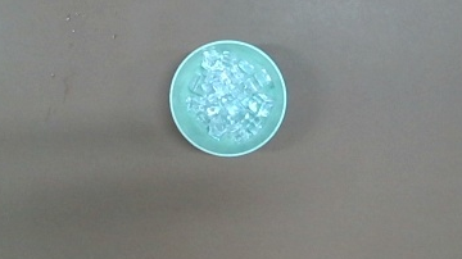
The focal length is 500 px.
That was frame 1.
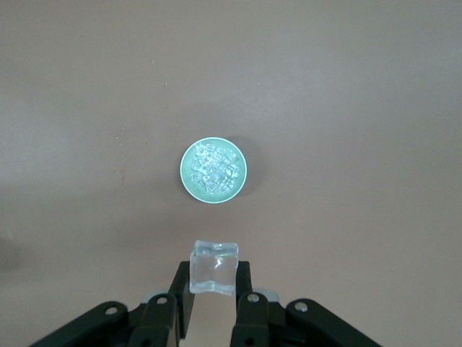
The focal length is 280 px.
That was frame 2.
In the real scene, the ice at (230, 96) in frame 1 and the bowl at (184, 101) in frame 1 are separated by 2.2 in, point to point.
